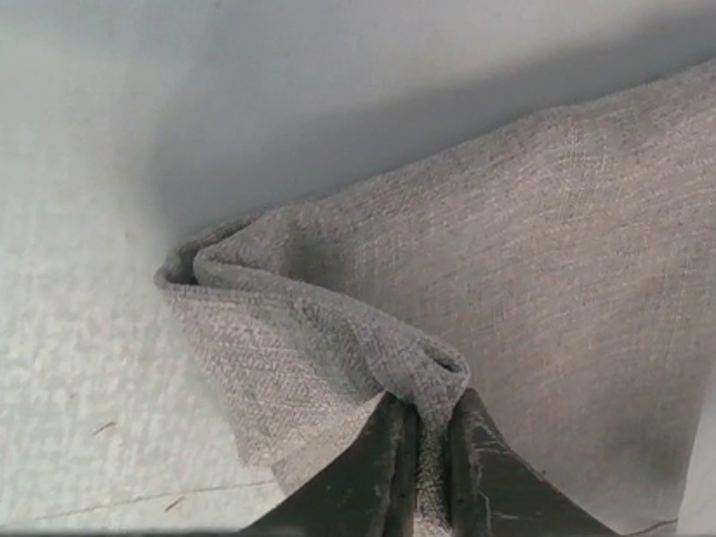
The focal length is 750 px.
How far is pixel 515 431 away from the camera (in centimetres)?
25.9

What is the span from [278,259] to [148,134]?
0.04 metres

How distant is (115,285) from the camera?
6.43 inches

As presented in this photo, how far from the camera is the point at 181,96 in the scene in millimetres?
148

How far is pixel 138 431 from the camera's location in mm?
187

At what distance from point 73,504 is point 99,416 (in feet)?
0.09

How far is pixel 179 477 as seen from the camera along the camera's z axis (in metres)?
0.20

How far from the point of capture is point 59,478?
0.18 m

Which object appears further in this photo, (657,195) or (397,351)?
(657,195)

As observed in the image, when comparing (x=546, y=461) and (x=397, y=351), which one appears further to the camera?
(x=546, y=461)

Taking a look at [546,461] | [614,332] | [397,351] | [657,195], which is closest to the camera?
[397,351]

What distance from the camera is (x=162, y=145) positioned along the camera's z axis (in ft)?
0.50

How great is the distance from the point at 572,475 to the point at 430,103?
0.623ft

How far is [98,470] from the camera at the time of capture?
0.19 m

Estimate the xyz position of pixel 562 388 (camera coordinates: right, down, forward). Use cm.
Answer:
(7.3, 4.3, 26.0)

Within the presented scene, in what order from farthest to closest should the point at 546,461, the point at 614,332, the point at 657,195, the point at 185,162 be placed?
the point at 546,461
the point at 614,332
the point at 657,195
the point at 185,162

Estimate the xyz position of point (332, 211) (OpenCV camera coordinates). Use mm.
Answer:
(-5, -13, 173)

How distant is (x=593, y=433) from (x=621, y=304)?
0.07 meters

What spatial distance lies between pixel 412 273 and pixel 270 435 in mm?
54

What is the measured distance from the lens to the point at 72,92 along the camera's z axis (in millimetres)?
140

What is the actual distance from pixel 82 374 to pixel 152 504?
0.05 metres

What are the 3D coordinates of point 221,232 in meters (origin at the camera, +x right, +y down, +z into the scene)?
(-0.029, -0.008, 0.165)
